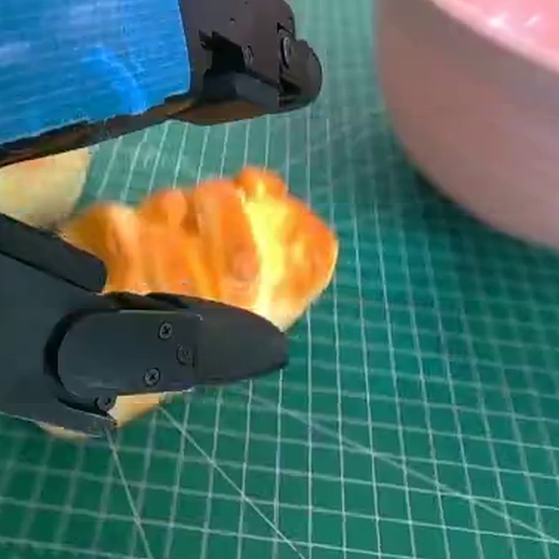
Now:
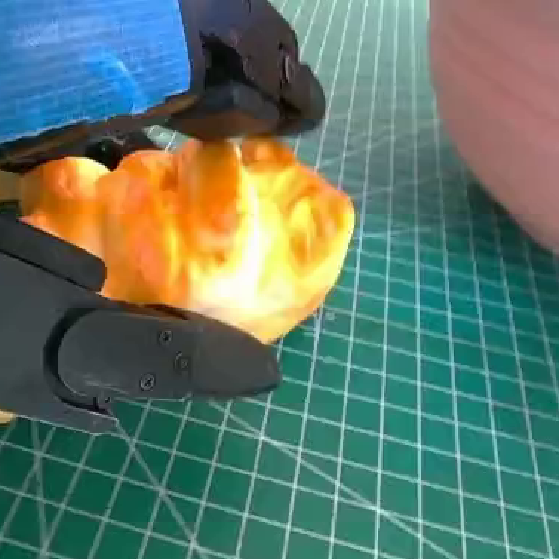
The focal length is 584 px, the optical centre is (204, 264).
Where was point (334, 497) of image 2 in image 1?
[339, 448]
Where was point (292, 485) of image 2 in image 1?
[308, 443]
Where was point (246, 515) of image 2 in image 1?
[278, 470]
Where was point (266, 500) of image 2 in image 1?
[290, 457]
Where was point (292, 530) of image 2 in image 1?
[313, 476]
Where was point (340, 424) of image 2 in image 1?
[337, 391]
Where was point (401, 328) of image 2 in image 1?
[372, 305]
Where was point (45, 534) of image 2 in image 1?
[134, 507]
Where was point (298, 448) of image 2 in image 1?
[308, 414]
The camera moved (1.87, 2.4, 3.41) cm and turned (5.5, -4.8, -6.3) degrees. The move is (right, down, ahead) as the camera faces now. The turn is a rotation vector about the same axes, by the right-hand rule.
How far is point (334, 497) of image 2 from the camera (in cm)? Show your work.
Match in image 1: (339, 448)
Lens distortion: small
With the camera's turn undone = (339, 448) rotated by (-5.5, 4.8, 6.3) degrees = (372, 534)
Parallax in x = 372 − 334 = 38 px
Pixels from centre = 372 − 204 = 168 px
Depth = (focal length × move right − pixels from centre × move ahead) ÷ parallax = (584 × 1.87 − 168 × 3.41) ÷ 38 = (1092.08 − 572.88) ÷ 38 = 519.2 ÷ 38 = 13.7 cm
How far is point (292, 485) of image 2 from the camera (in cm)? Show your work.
Match in image 1: (308, 443)
Lens distortion: small
With the camera's turn undone = (308, 443) rotated by (-5.5, 4.8, 6.3) degrees = (339, 524)
Parallax in x = 339 − 292 = 47 px
Pixels from centre = 339 − 204 = 135 px
Depth = (focal length × move right − pixels from centre × move ahead) ÷ parallax = (584 × 1.87 − 135 × 3.41) ÷ 47 = (1092.08 − 460.35) ÷ 47 = 631.73 ÷ 47 = 13.4 cm
